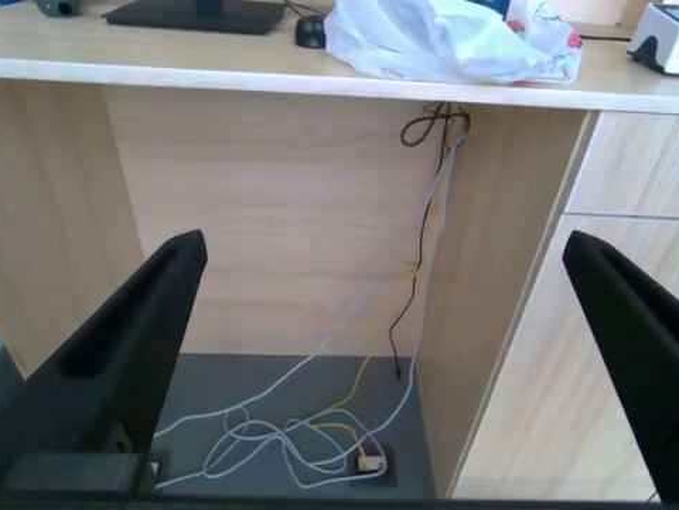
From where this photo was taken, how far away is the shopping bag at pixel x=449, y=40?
0.393 m

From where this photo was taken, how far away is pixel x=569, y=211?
0.574 m

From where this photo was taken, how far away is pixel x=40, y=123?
0.754 m

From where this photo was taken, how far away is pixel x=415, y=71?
0.465 m

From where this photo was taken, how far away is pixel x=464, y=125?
0.906 m

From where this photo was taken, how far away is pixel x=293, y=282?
1.214 m

